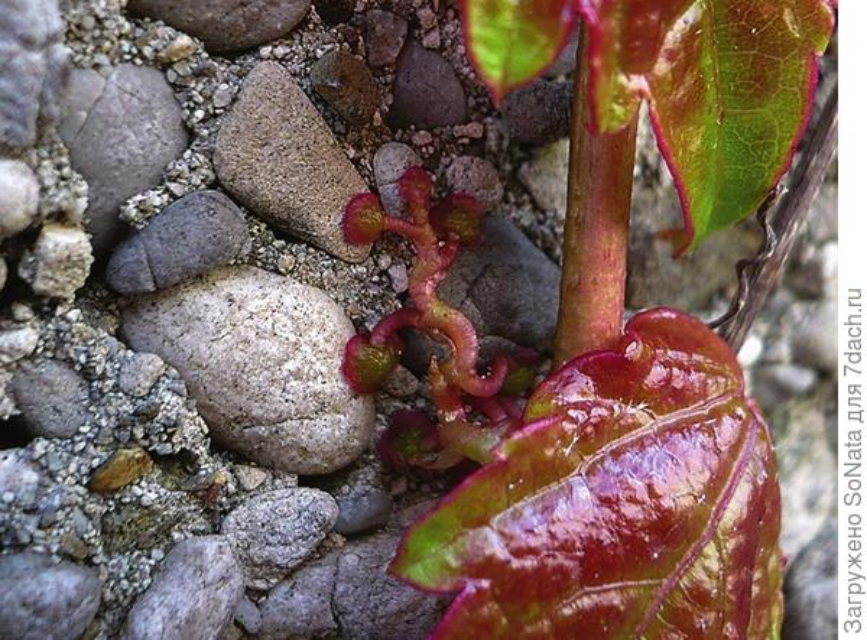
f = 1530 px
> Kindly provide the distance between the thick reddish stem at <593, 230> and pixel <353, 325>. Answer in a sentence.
The segment joining the thick reddish stem at <593, 230> and pixel <353, 325> has a length of 2.1 centimeters.
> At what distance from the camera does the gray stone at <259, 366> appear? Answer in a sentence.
The camera sees the gray stone at <259, 366> at a depth of 11.7 centimeters.
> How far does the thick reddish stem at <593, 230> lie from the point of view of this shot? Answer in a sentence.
The thick reddish stem at <593, 230> sits 11.9 centimeters from the camera.
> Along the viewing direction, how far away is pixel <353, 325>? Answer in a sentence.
In camera coordinates, pixel <353, 325> has a depth of 12.2 centimeters.
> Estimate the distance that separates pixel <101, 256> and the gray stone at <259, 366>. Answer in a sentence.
The segment joining pixel <101, 256> and the gray stone at <259, 366> has a length of 1.4 centimeters.
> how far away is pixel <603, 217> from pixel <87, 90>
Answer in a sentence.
The 3D distance between pixel <87, 90> and pixel <603, 217> comes to 4.0 centimeters.
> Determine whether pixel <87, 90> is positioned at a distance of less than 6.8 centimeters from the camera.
no
